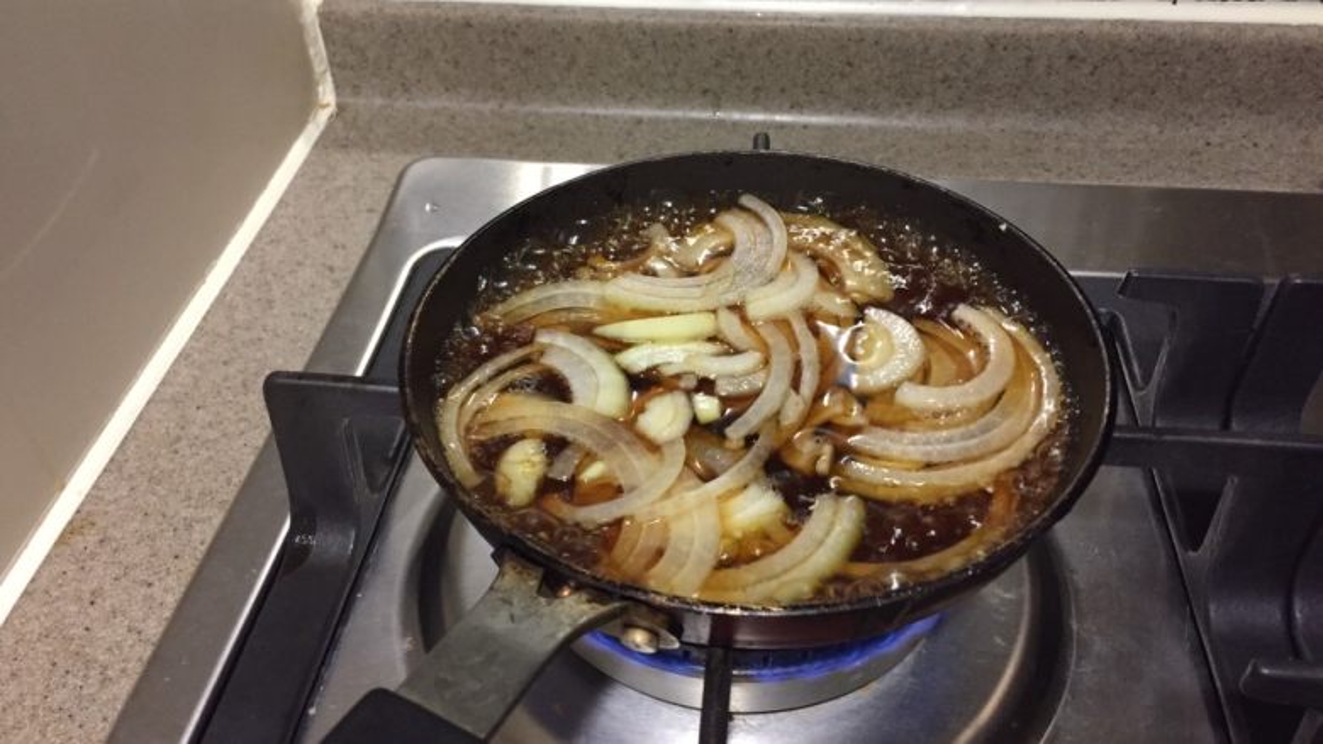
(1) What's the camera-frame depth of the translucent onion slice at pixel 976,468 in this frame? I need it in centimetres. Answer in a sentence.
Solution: It's about 55.8 centimeters away.
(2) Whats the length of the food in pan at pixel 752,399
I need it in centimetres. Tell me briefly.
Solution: 23.6 centimeters, roughly.
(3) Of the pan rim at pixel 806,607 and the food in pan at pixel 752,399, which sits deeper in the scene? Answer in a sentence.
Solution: That's the food in pan.
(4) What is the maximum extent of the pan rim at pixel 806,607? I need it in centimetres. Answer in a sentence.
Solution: It's about 21.7 centimeters long.
